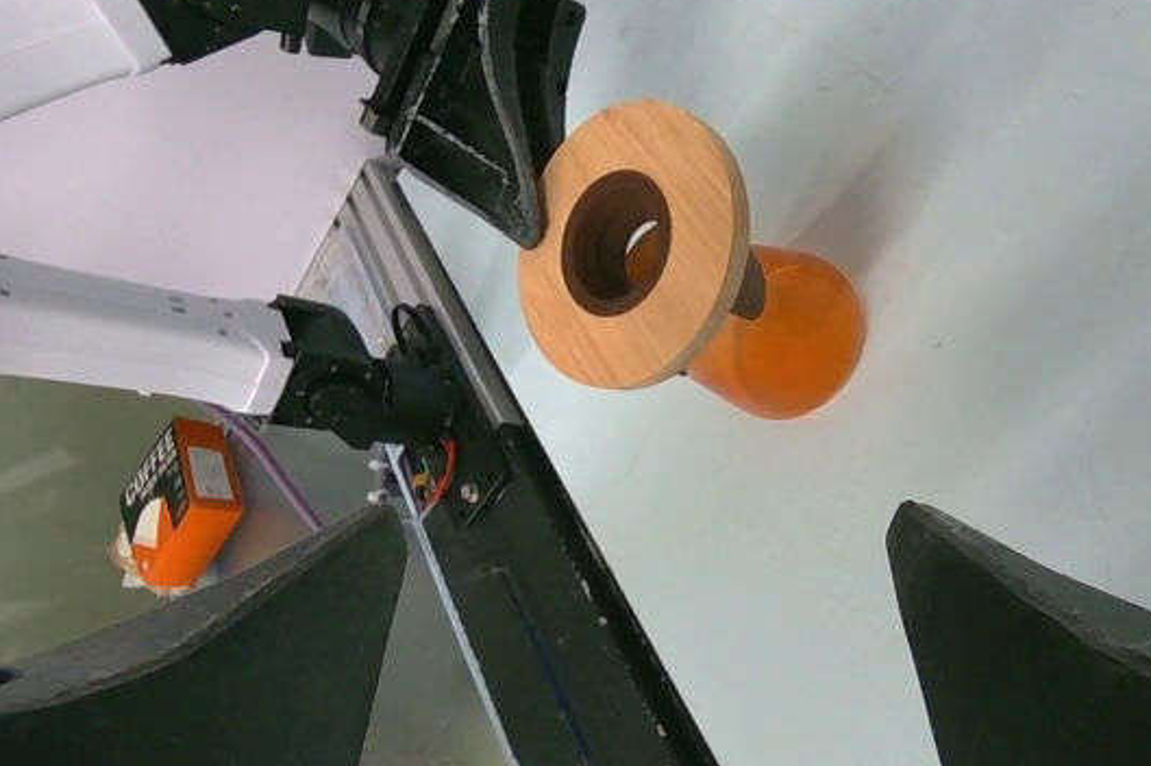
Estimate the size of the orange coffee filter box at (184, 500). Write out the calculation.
Actual span: about 16.6 cm
Endpoints: (138, 571), (225, 440)
Span in the image = sqrt((225 - 138)^2 + (571 - 440)^2) = 157 px
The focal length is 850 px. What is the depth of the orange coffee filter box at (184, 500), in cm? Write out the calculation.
Depth = focal length * actual span / span in the image = 850 * 16.6 / 157 = 89.9 cm
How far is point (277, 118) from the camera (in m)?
0.768
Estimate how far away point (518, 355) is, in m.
0.626
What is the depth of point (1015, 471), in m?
0.371
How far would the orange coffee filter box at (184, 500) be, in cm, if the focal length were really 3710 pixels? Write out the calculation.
Depth = focal length * actual span / span in the image = 3710 * 16.6 / 157 = 392.3 cm
